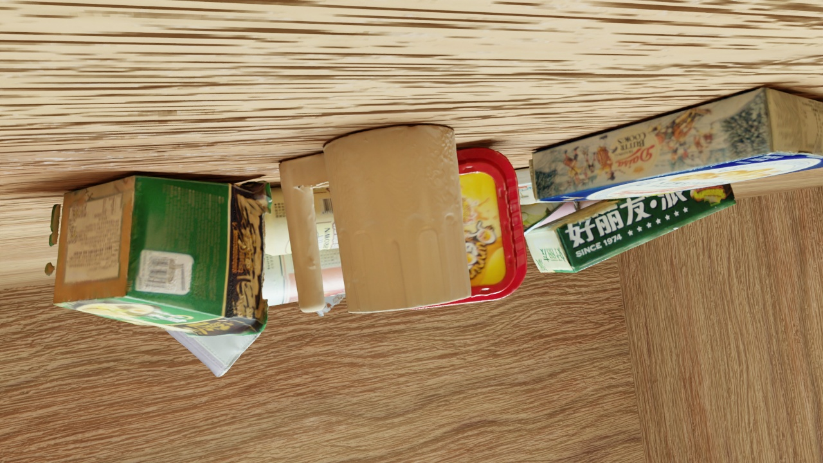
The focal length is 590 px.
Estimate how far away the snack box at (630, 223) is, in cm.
76.5
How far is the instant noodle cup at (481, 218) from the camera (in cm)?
48.2
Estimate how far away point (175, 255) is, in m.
0.366
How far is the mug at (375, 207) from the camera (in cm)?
37.7
